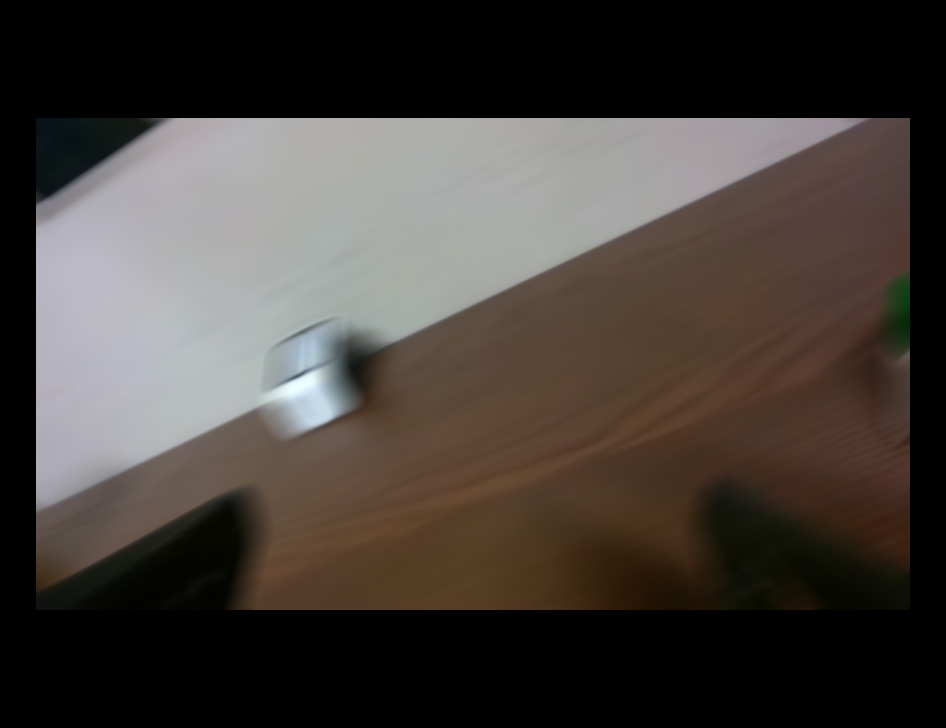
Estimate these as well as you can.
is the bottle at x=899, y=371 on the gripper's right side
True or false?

true

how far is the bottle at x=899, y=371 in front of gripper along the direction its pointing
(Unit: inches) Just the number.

4.5

